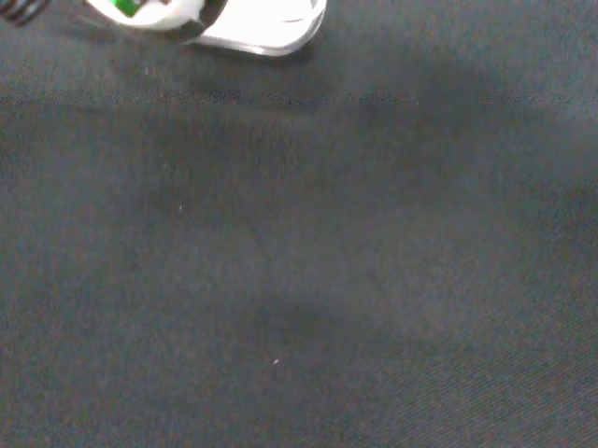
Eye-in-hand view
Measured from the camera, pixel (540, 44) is 20 cm away.
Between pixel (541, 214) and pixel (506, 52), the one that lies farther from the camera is pixel (506, 52).
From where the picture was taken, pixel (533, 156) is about 18 cm away.
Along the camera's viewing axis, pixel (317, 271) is 16 cm out.
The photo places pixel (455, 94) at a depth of 19 cm.
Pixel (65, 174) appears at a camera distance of 18 cm.
